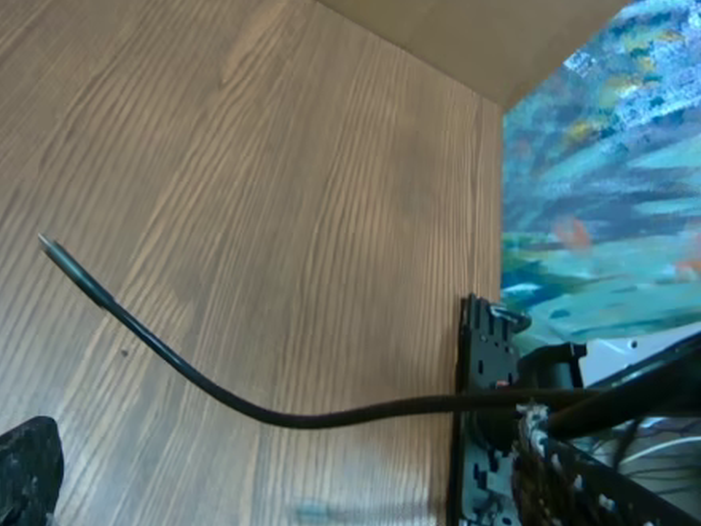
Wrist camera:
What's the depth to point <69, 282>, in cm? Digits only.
43.0
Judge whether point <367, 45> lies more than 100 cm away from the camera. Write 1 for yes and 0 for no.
0
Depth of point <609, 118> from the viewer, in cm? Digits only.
90.6
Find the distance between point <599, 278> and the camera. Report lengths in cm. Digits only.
125.4
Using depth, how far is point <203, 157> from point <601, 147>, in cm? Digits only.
72.5
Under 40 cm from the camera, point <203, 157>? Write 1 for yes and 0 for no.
0
